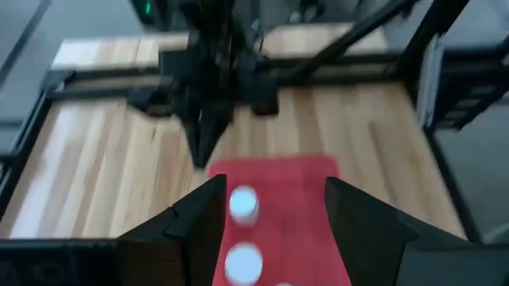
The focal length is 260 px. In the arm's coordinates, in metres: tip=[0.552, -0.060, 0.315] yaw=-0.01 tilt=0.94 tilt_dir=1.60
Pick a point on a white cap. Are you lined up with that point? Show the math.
White cap: pixel (244, 261)
Going straight down, the gripper lands at: (276, 277)
Error right in the image ≈ -0.038 m
Error up in the image ≈ 0.010 m
Image right, in the arm's axes = (cos(yaw), sin(yaw)) = (cos(-0.01), sin(-0.01)) = (1.000, -0.010)
Image up, in the arm's axes = (-sin(yaw), cos(yaw)) = (0.010, 1.000)
Move = error right × image right + error up × image up = -0.038 × (1.000, -0.010) + 0.010 × (0.010, 1.000) = (-0.038, 0.010) m
New position = tip + move = (0.552, -0.060) + (-0.038, 0.010) = (0.514, -0.050) m
Distance to move = √((-0.038)² + 0.010²) = 0.039 m
Lined up (within 0.02 m)? 0.039 ≥ 0.02, so no
